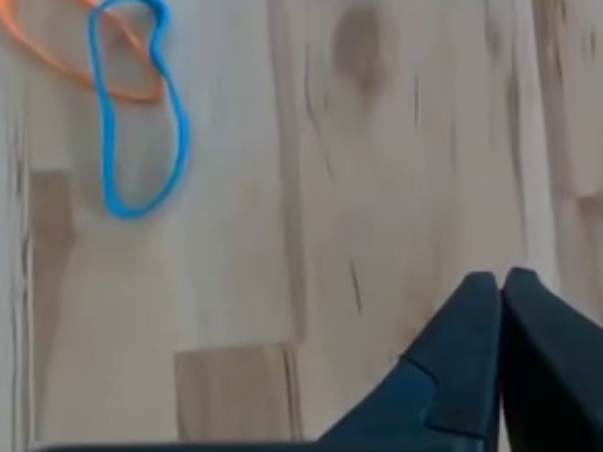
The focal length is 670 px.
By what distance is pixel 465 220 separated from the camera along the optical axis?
23.1cm

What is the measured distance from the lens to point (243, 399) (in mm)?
234

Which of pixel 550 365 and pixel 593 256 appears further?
pixel 593 256

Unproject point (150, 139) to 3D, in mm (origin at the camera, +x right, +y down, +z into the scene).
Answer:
(-49, -29, 241)

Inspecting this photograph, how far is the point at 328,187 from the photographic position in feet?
0.77

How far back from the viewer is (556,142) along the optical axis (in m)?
0.23

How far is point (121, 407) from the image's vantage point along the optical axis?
0.779 ft

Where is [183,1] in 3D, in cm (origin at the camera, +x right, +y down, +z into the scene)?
(-4.0, -7.8, 24.2)

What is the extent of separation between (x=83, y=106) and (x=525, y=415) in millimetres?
201

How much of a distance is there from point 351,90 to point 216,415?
0.12 m

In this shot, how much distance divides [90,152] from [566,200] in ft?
0.54

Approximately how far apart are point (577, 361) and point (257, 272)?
0.17 m

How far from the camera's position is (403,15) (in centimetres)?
23.6

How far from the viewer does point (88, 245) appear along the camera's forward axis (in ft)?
0.79

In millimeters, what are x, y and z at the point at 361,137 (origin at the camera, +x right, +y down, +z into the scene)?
(21, -31, 235)

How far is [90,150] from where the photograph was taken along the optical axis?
0.24 metres

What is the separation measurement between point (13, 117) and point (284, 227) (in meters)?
0.10

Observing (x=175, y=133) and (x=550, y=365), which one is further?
(x=175, y=133)

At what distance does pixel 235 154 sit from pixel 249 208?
19 millimetres

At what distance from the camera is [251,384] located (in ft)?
0.77
